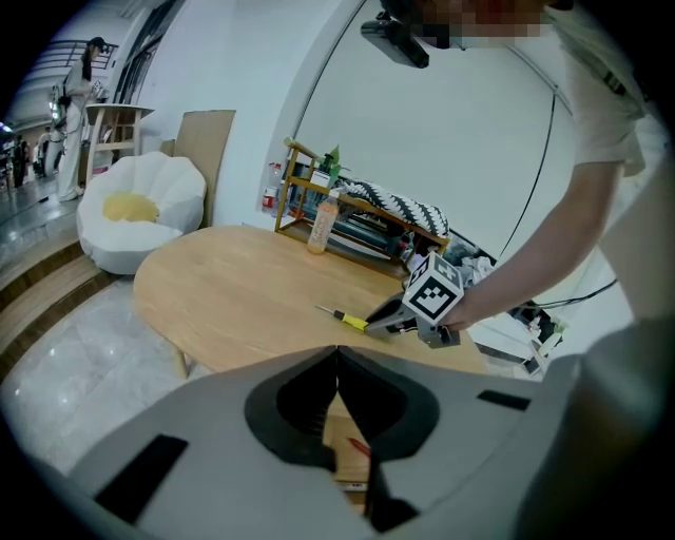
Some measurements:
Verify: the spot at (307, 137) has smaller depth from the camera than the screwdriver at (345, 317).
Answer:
no
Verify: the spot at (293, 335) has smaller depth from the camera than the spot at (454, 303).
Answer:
no
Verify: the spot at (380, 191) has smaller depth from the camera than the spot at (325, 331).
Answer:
no
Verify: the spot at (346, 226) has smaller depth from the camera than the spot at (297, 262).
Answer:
no
